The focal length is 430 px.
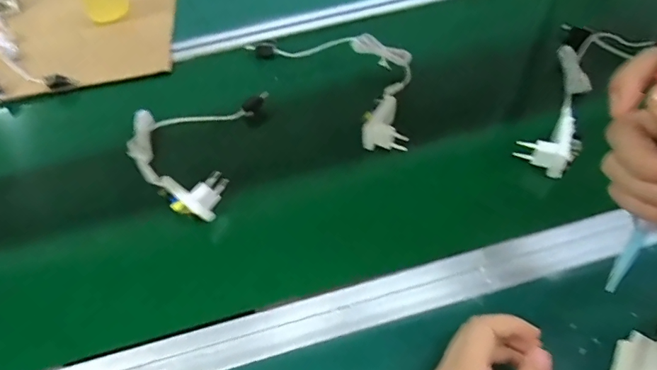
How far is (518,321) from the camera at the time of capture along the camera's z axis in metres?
0.313

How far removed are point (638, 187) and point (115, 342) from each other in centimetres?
98.0

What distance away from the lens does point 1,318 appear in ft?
2.662

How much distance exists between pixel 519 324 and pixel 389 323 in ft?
0.346

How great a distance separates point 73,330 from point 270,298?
1.316ft

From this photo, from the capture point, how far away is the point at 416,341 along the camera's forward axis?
366 mm

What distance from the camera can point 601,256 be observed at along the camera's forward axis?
399 millimetres

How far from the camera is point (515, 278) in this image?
0.404 meters

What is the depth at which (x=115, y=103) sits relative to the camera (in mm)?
652

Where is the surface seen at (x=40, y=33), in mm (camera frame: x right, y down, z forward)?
(-453, -237, 673)

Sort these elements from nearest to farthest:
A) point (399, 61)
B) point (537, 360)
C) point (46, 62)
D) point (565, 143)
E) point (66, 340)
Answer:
1. point (537, 360)
2. point (565, 143)
3. point (399, 61)
4. point (46, 62)
5. point (66, 340)

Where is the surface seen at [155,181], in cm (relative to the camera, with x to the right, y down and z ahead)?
(-18.6, -0.4, 46.1)

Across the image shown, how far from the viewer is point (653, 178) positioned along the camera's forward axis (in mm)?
239

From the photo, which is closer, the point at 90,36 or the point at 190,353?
the point at 190,353

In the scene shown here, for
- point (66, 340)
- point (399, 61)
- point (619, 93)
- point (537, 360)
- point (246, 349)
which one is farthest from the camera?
point (66, 340)

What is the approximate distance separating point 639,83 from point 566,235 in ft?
0.679

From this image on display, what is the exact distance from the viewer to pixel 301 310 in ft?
1.264

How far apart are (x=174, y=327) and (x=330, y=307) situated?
2.310ft

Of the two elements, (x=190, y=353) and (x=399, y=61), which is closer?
(x=190, y=353)

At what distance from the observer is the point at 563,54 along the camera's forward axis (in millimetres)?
551

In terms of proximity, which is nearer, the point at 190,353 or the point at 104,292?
the point at 190,353

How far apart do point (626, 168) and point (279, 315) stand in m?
0.286

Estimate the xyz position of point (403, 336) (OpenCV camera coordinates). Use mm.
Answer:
(64, 129, 366)
